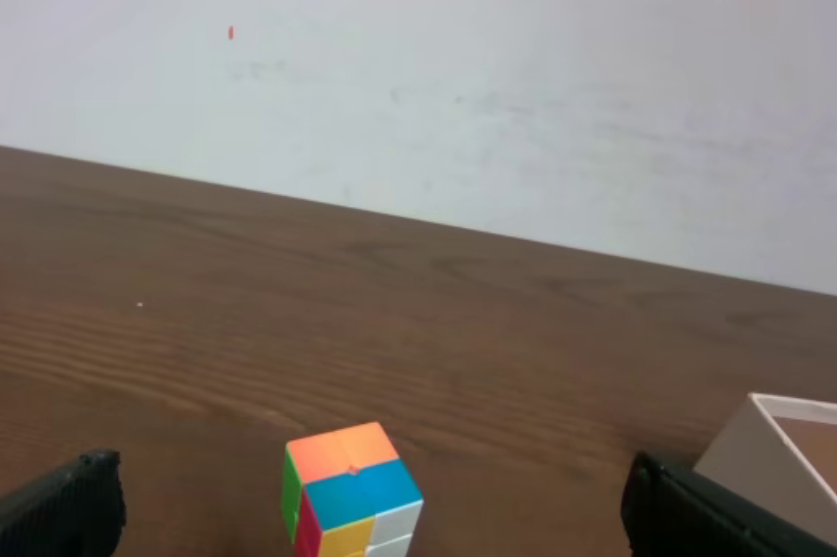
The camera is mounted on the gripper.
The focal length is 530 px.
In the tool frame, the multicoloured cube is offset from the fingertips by 0.2 inches to the left, 4.2 inches down and 3.6 inches forward.
